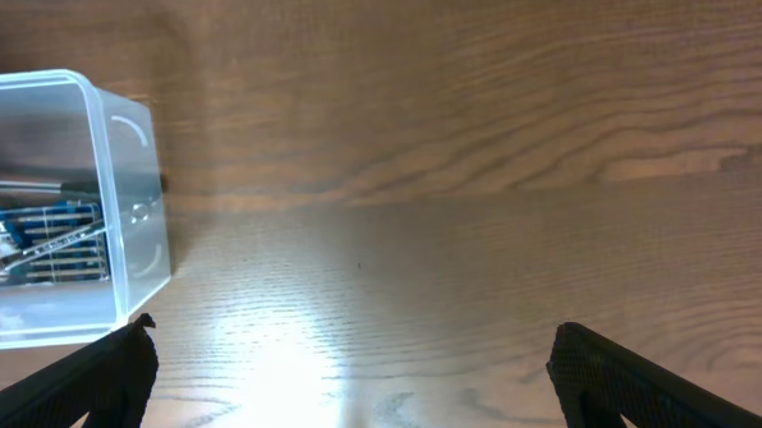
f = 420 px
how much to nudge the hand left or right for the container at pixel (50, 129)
Left by 10.7 in.
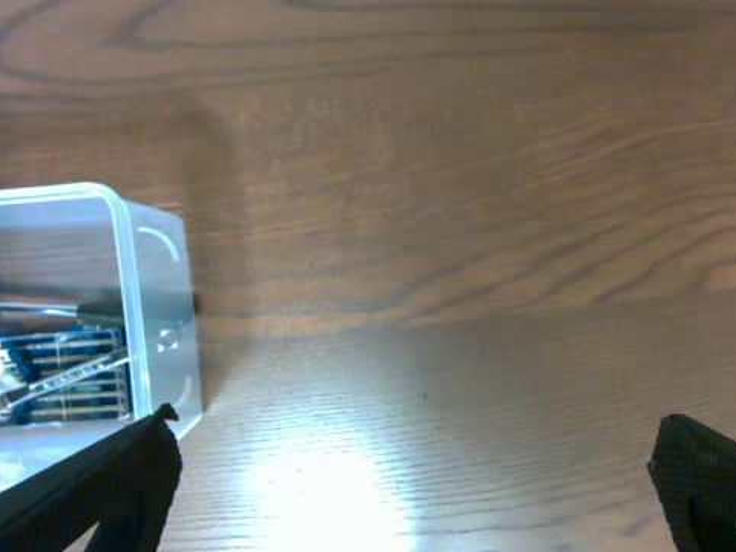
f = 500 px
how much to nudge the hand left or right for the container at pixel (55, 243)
Left by 11.1 in.
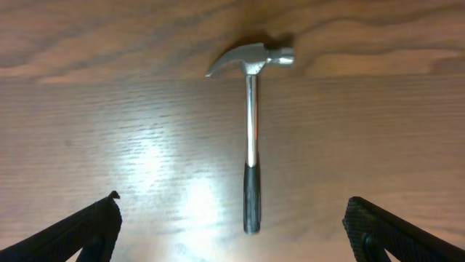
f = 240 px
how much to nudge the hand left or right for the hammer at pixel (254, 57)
Right by 0.7 in.
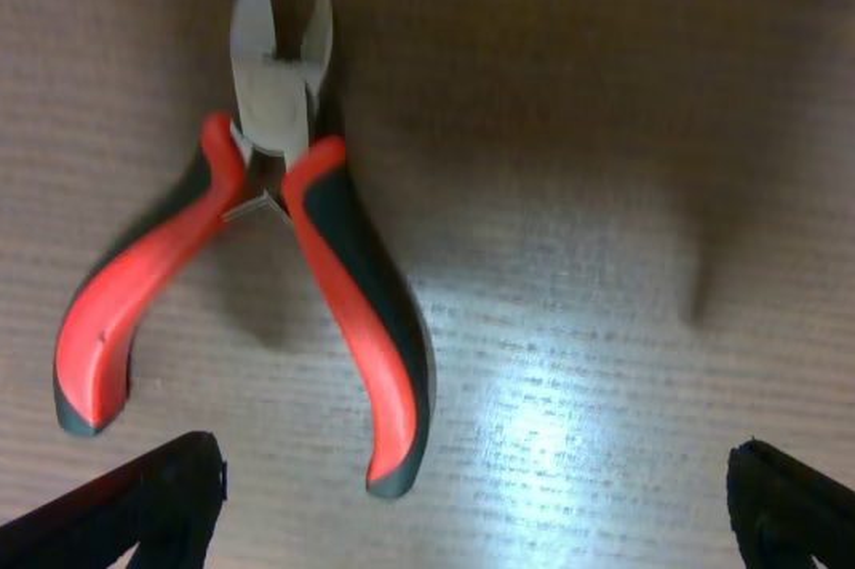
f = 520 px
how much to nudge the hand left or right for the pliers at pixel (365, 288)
Left by 0.8 in.
